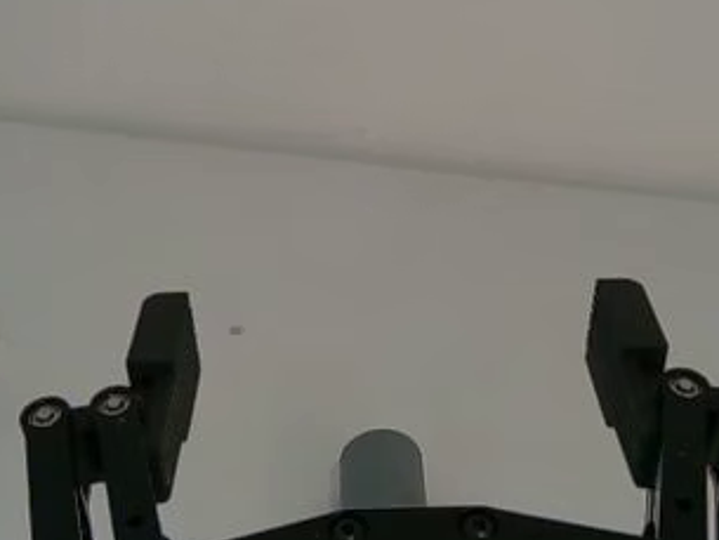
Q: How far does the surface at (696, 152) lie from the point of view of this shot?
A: Looking through the camera, the surface at (696, 152) is about 46.5 centimeters away.
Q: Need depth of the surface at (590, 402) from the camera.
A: The surface at (590, 402) lies at roughly 35.5 centimeters from the camera.
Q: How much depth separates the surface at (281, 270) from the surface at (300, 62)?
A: How much farther the surface at (300, 62) is than the surface at (281, 270) from the camera: 6.2 centimeters.
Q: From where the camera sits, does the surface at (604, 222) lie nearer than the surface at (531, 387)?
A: No
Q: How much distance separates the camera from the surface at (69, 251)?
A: The surface at (69, 251) is at a depth of 41.5 centimeters.
